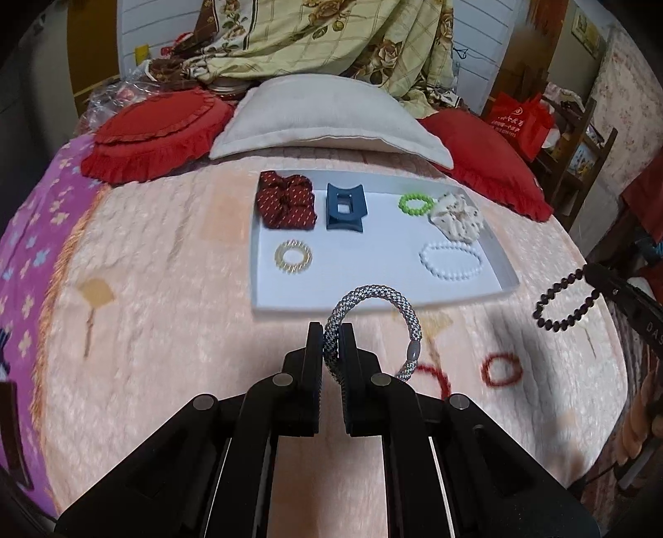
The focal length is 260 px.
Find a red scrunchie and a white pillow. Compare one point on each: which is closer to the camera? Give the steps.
Red scrunchie: at (286, 205), depth ≈ 30.6 cm
White pillow: at (326, 119), depth ≈ 36.4 cm
Depths: 30.6 < 36.4
Closer: red scrunchie
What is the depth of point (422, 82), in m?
0.794
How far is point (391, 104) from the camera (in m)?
0.400
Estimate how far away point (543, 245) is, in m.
0.402
